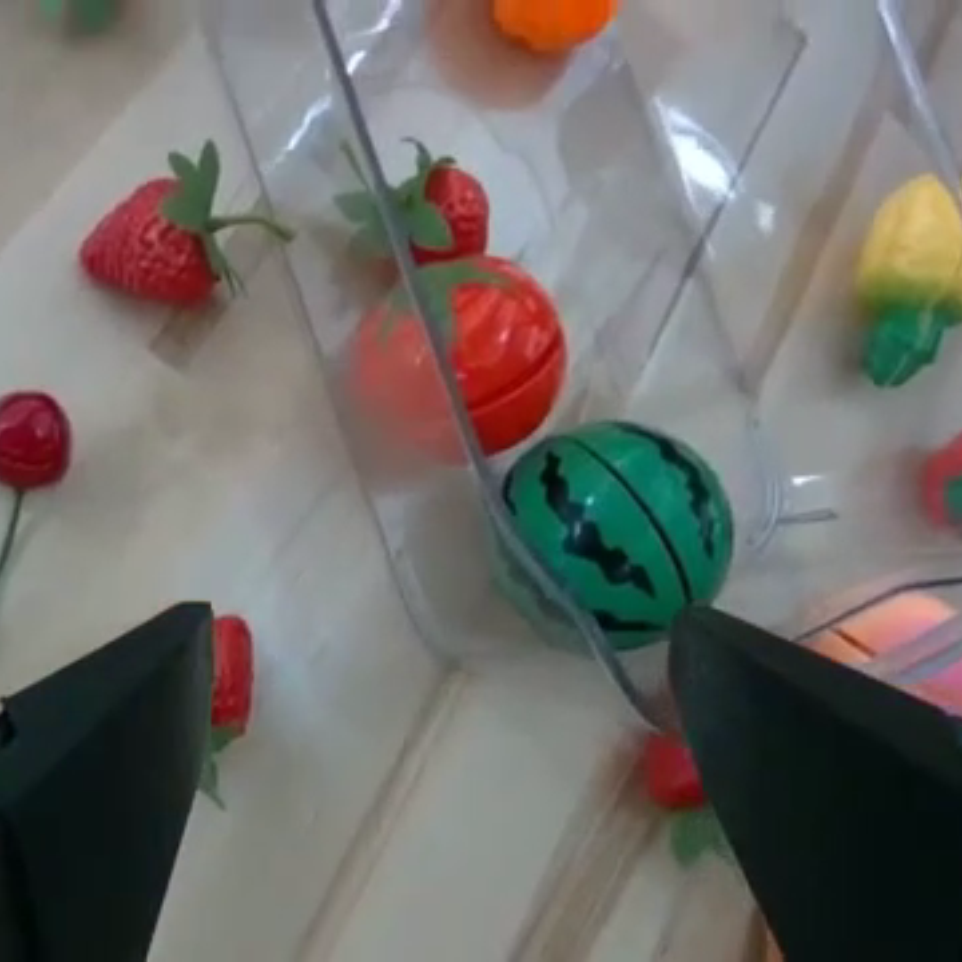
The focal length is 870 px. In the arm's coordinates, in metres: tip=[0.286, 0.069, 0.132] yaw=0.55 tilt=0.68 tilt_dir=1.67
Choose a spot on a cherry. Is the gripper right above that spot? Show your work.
Cherry: at (22, 436)
Spot straight below the gripper: (260, 676)
Error right in the picture ~ -0.060 m
Error up in the picture ~ 0.054 m
Picture right, in the arm's axes = (cos(yaw), sin(yaw)) = (cos(0.55), sin(0.55)) = (0.853, 0.523)
Picture up, in the arm's axes = (-sin(yaw), cos(yaw)) = (-0.523, 0.853)
Move = error right * picture right + error up * picture up = -0.060 * (0.853, 0.523) + 0.054 * (-0.523, 0.853) = (-0.079, 0.015) m
Goal = tip + move = (0.286, 0.069) + (-0.079, 0.015) = (0.207, 0.084) m
Length of the move = sqrt((-0.079)**2 + 0.015**2) = 0.080 m
Lined up (within 0.02 m)? 0.080 >= 0.02, so no
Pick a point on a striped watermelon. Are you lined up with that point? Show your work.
Striped watermelon: at (621, 530)
Spot straight below the gripper: (260, 676)
Error right in the picture ~ 0.078 m
Error up in the picture ~ 0.033 m
Picture right, in the arm's axes = (cos(yaw), sin(yaw)) = (cos(0.55), sin(0.55)) = (0.853, 0.523)
Picture up, in the arm's axes = (-sin(yaw), cos(yaw)) = (-0.523, 0.853)
Move = error right * picture right + error up * picture up = 0.078 * (0.853, 0.523) + 0.033 * (-0.523, 0.853) = (0.049, 0.069) m
Goal = tip + move = (0.286, 0.069) + (0.049, 0.069) = (0.335, 0.138) m
Length of the move = sqrt(0.049**2 + 0.069**2) = 0.085 m
Lined up (within 0.02 m)? 0.085 >= 0.02, so no
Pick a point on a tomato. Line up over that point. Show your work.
Tomato: at (460, 354)
Spot straight below the gripper: (260, 676)
Error right in the picture ~ 0.039 m
Error up in the picture ~ 0.075 m
Picture right, in the arm's axes = (cos(yaw), sin(yaw)) = (cos(0.55), sin(0.55)) = (0.853, 0.523)
Picture up, in the arm's axes = (-sin(yaw), cos(yaw)) = (-0.523, 0.853)
Move = error right * picture right + error up * picture up = 0.039 * (0.853, 0.523) + 0.075 * (-0.523, 0.853) = (-0.006, 0.084) m
Goal = tip + move = (0.286, 0.069) + (-0.006, 0.084) = (0.280, 0.153) m
Length of the move = sqrt((-0.006)**2 + 0.084**2) = 0.084 m
Lined up before moving (within 0.02 m)? 0.084 >= 0.02, so no
